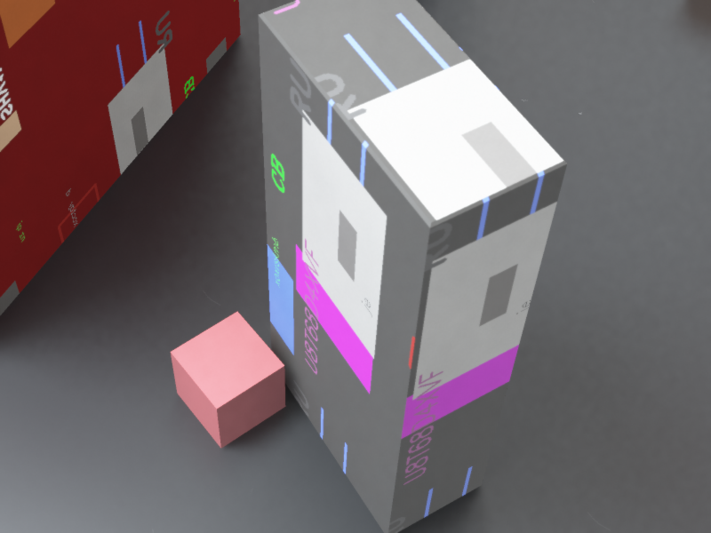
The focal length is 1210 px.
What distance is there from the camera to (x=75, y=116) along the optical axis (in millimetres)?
469

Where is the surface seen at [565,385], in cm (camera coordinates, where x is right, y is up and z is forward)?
(8.2, -4.6, 46.9)

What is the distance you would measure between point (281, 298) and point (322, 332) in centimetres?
3.2

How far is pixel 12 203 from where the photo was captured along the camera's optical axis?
1.486 feet

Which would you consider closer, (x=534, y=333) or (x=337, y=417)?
(x=337, y=417)

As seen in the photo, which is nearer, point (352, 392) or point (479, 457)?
point (352, 392)

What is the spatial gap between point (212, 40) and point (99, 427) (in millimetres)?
195

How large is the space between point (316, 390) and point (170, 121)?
17.3 centimetres

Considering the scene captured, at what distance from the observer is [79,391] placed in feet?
1.508

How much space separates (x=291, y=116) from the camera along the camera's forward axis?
336 millimetres

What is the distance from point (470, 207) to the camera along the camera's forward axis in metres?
0.288

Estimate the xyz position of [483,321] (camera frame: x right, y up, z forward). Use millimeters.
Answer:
(36, -15, 339)

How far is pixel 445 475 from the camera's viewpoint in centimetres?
41.3

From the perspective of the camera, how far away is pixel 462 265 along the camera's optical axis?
0.307 metres

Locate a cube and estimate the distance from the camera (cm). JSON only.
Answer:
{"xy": [229, 378], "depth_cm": 43.1}

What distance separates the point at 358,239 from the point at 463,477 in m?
0.131

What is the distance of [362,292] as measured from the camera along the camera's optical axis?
34.5 cm

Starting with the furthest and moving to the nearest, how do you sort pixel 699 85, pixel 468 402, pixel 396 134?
1. pixel 699 85
2. pixel 468 402
3. pixel 396 134
